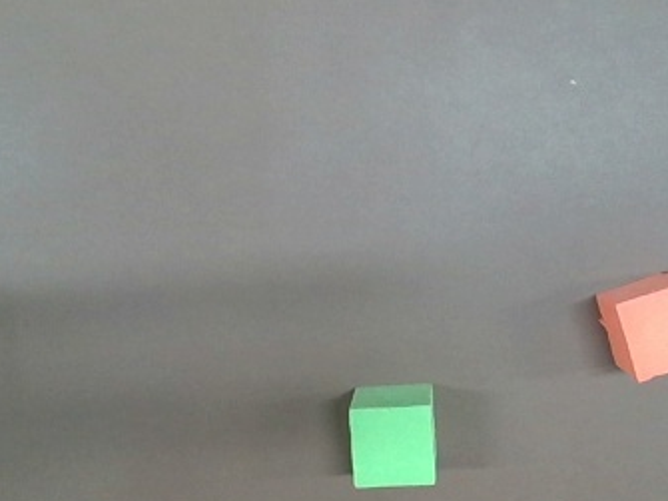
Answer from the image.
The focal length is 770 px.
If a waterline drawn on the image rose steadily from its bottom edge, which of the orange block at (657,318) or the green cube at (389,418) would it reach first?
1: the green cube 2: the orange block
1
If crop_x is updated from the orange block at (657,318)'s center x to the green cube at (389,418)'s center x, does the crop move toward the left or right?
1: right 2: left
2
With the camera turned upside down around its lens axis, which side of the green cube at (389,418) would the orange block at (657,318) be on, left or right?
1: left 2: right
1
